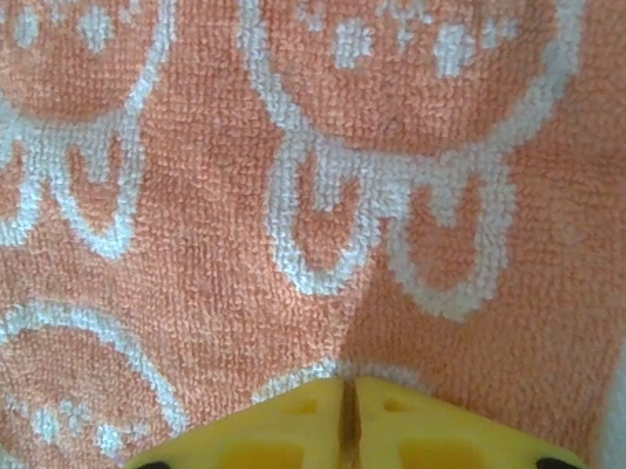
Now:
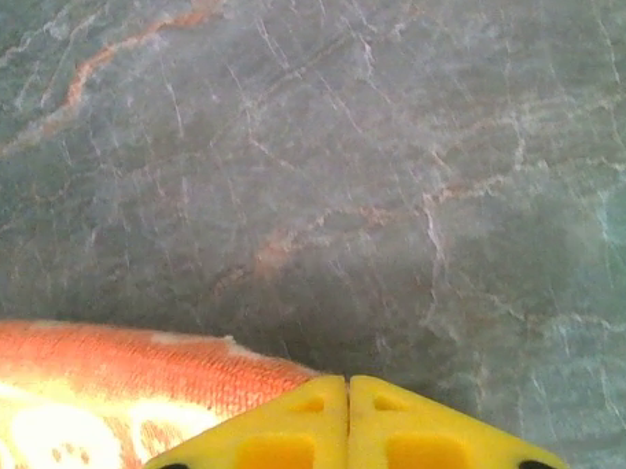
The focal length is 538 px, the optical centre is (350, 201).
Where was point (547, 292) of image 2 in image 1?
out of view
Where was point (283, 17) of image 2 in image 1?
out of view
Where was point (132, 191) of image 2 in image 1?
out of view
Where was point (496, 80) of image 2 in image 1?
out of view
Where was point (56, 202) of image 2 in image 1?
out of view
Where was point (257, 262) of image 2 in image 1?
out of view
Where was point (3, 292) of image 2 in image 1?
out of view
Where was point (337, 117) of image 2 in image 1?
out of view
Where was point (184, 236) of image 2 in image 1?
out of view
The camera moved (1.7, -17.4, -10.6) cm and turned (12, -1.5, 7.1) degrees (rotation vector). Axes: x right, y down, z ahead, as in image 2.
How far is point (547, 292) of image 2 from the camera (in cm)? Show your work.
In image 1: out of view, so can't triangulate
Depth by eye ≈ 17.2 cm
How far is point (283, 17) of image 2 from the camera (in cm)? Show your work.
In image 1: out of view, so can't triangulate
Depth by eye ≈ 19.9 cm
